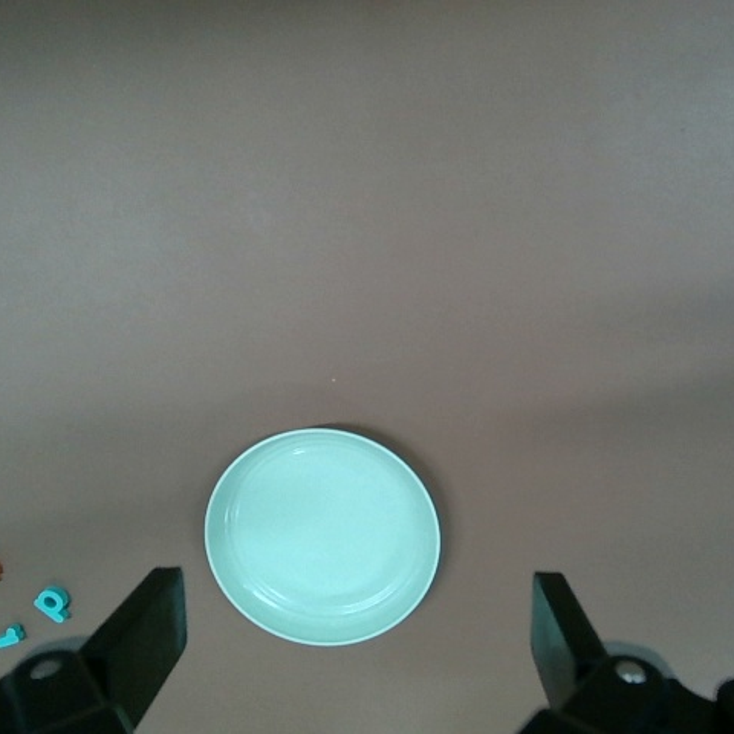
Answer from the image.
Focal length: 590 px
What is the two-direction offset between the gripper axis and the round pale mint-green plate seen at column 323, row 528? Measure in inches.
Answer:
2.2 inches to the left, 4.6 inches down
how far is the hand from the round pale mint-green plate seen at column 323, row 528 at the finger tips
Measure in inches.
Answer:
14.3 inches
